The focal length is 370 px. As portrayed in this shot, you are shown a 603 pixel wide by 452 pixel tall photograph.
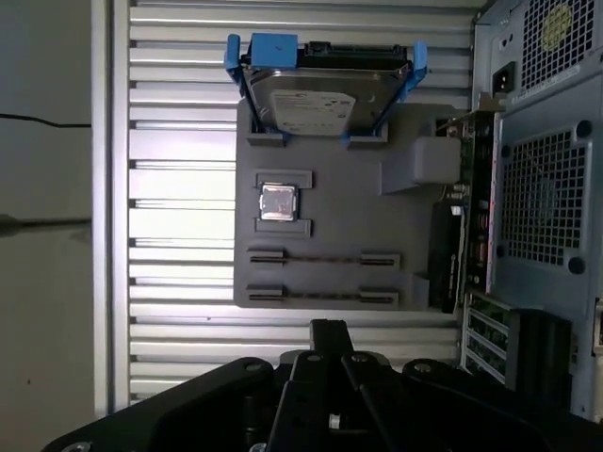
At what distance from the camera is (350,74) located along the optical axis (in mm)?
221

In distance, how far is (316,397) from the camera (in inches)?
3.52

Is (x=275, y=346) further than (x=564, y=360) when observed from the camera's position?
Yes

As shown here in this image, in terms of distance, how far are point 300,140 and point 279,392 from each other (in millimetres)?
288

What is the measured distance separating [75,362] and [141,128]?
115.1cm

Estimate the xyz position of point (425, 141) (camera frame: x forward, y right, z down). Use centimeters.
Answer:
(23.0, 7.6, -5.5)

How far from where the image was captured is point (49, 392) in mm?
1223

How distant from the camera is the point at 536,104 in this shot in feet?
0.873

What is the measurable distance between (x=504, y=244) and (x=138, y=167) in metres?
0.346

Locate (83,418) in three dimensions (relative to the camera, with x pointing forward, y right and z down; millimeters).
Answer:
(1228, -730, 628)

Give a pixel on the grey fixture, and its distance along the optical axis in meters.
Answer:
(339,212), 0.367 meters

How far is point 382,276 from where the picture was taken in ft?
1.211

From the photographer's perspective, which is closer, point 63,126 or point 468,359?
point 468,359

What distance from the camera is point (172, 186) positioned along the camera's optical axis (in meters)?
0.373

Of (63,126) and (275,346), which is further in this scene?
(63,126)

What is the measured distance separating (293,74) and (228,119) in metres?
0.166

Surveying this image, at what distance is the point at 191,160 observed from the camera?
14.64 inches

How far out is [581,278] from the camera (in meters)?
0.219
